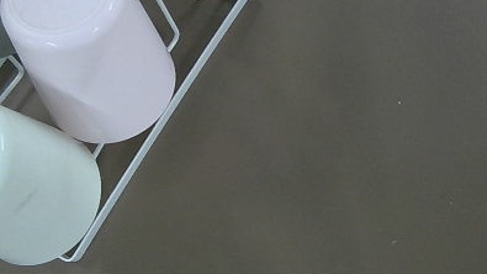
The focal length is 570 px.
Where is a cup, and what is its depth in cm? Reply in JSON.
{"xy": [93, 52], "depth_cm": 25.7}
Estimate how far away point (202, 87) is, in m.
0.41
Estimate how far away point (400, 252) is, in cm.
37.9
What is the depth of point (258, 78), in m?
0.41
